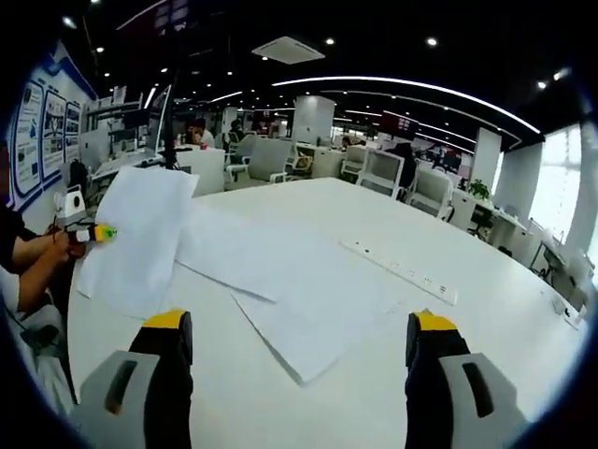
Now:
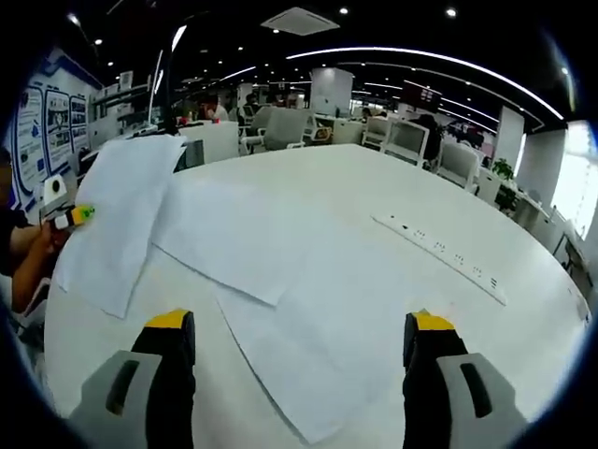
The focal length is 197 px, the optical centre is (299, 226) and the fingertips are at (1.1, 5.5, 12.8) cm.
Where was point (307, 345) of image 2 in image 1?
[305, 333]
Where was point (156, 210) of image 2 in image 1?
[178, 236]
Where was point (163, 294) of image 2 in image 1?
[188, 301]
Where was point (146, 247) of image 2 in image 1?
[172, 265]
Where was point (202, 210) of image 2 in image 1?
[212, 235]
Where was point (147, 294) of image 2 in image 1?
[173, 302]
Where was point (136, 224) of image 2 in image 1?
[162, 247]
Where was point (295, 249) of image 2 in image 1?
[288, 266]
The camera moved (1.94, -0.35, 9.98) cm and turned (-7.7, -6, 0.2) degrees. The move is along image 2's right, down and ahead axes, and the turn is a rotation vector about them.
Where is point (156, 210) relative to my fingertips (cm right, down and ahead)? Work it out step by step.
Match in image 1: (178, 236)
Lens distortion: too large to triangulate
Depth ≈ 22.6 cm
Right of the camera ≈ -20.4 cm
Down from the camera ≈ -2.3 cm
Offset = (right, down, depth) − fingertips = (-20.4, -2.3, 22.6) − (1.1, 5.5, 12.8) = (-21.5, -7.8, 9.8) cm
Would the fingertips close on that exact spot? no
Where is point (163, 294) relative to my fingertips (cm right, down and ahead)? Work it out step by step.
Match in image 1: (188, 301)
Lens distortion: too large to triangulate
Depth ≈ 16.2 cm
Right of the camera ≈ -14.4 cm
Down from the camera ≈ 7.1 cm
Offset = (right, down, depth) − fingertips = (-14.4, 7.1, 16.2) − (1.1, 5.5, 12.8) = (-15.5, 1.6, 3.4) cm
Would the fingertips close on that exact spot? no
